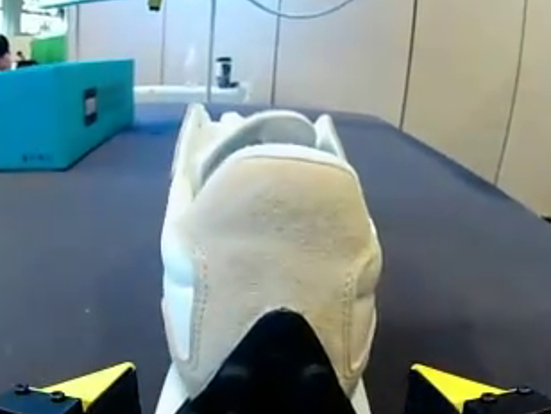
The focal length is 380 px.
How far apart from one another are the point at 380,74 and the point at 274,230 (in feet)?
7.536

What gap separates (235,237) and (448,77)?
7.985 ft

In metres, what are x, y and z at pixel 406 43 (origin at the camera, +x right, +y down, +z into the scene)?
(0.793, -0.997, 2.053)

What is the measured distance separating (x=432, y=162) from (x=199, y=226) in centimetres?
62.3

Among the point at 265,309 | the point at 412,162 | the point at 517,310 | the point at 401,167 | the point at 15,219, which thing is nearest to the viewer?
the point at 265,309

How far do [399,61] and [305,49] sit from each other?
0.581 m

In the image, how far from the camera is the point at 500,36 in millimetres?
1969

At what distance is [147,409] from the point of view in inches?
5.80

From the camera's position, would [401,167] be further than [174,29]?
No

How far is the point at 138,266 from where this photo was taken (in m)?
0.259

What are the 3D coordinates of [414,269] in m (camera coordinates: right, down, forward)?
(0.110, 0.049, 0.284)

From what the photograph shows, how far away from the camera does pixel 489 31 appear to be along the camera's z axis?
6.444 ft

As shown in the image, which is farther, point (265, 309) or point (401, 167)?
point (401, 167)

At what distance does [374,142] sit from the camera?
73.3cm

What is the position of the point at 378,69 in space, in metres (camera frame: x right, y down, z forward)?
(0.620, -0.841, 2.134)

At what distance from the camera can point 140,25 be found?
86.16 inches

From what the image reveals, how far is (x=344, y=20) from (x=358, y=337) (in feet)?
7.524

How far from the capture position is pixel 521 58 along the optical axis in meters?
2.003

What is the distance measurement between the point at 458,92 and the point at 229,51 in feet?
4.822

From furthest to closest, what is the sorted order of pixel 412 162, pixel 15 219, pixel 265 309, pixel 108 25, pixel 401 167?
pixel 108 25
pixel 412 162
pixel 401 167
pixel 15 219
pixel 265 309

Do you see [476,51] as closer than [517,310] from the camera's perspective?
No

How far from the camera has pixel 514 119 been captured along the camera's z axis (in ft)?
7.119

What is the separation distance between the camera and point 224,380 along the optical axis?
94 mm
